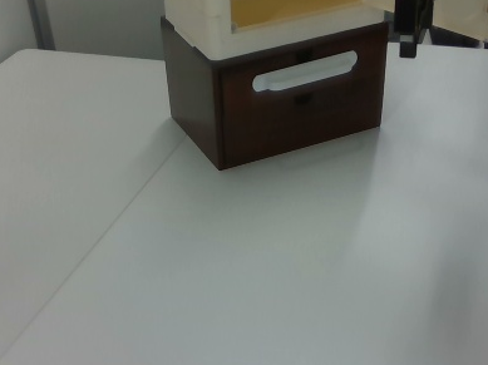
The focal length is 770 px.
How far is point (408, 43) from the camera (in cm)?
99.7
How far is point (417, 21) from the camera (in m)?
0.98
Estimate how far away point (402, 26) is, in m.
0.97
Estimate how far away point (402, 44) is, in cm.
100.2
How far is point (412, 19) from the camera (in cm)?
95.8
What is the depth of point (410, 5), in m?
0.95
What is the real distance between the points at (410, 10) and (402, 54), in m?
0.07
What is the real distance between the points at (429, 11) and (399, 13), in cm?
12.5
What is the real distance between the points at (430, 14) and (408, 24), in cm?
11.1
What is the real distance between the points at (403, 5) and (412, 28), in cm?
3.0
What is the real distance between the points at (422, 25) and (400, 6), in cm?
13.8
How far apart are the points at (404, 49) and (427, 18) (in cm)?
9.9
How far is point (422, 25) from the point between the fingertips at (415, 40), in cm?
4.3
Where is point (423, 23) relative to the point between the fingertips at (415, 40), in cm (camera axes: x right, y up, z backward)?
1.7, 3.1, -2.5
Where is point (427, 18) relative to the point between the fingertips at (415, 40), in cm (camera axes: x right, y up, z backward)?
2.0, 3.6, -1.8
